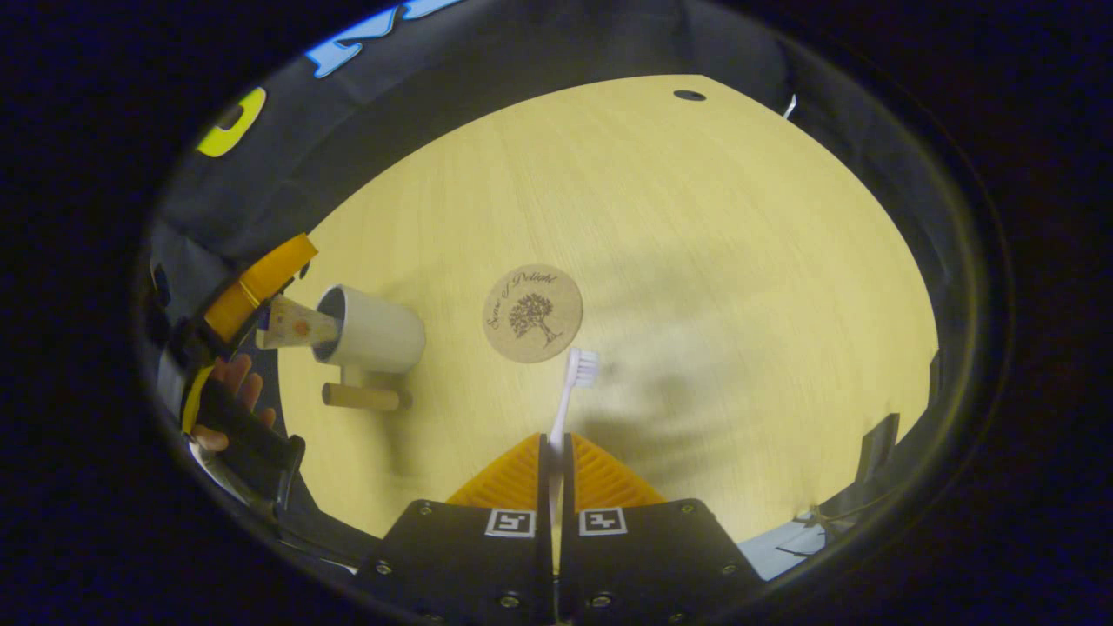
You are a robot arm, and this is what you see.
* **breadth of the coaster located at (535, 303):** 0.087 m.
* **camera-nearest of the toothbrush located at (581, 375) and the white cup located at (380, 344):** The toothbrush.
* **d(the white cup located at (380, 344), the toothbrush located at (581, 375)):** 0.172 m.
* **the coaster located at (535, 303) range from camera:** 0.238 m.
